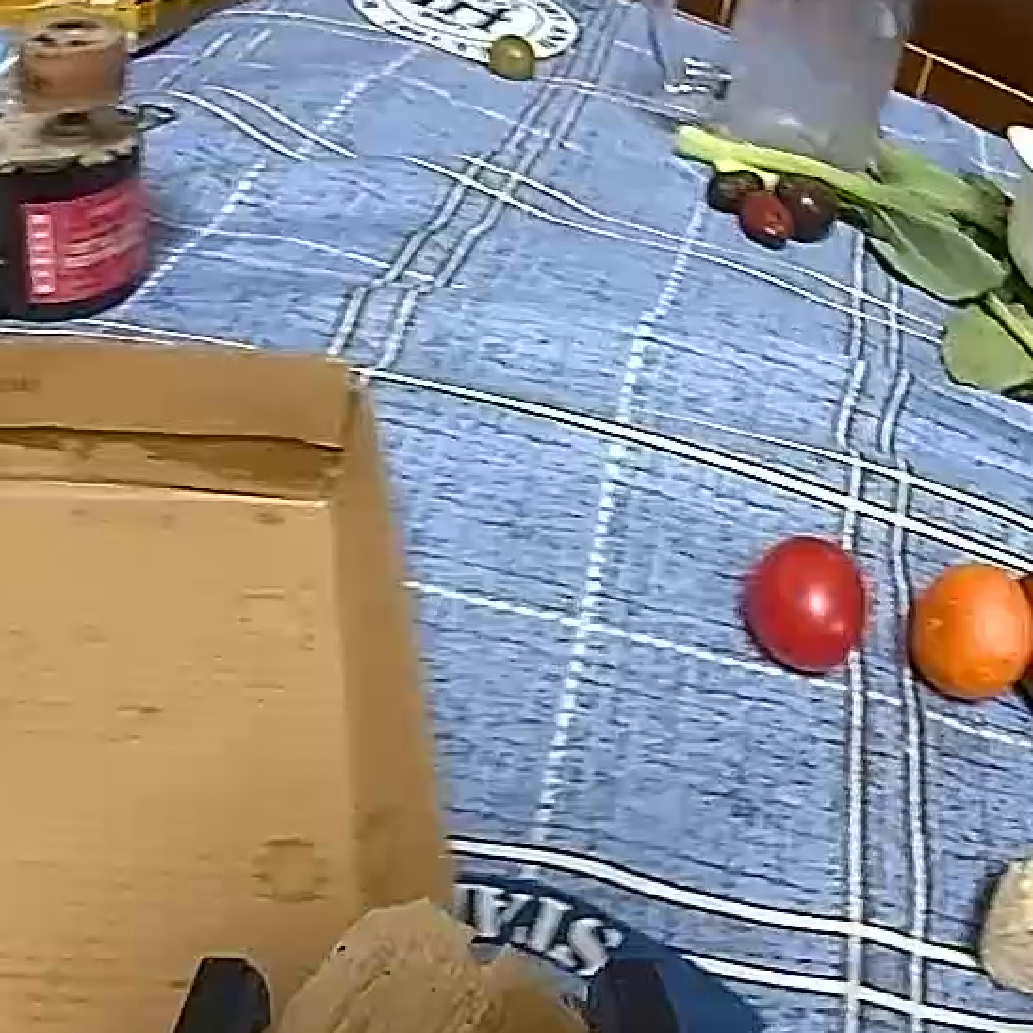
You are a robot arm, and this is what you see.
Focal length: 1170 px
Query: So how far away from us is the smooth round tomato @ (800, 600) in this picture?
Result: 26.0cm
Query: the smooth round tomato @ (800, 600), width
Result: 3.1cm
